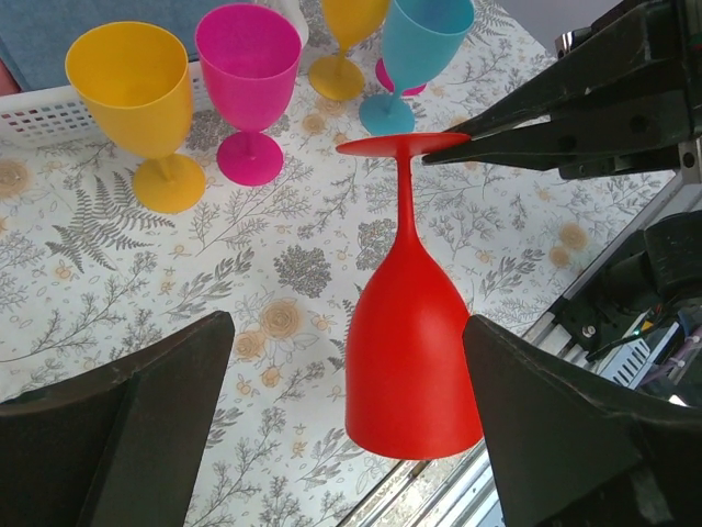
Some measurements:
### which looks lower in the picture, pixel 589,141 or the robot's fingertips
the robot's fingertips

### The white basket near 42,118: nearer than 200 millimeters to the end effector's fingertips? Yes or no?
no

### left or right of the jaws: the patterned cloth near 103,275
left

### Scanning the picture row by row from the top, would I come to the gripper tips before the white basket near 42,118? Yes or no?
no

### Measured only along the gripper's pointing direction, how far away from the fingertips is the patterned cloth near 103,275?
180 millimeters

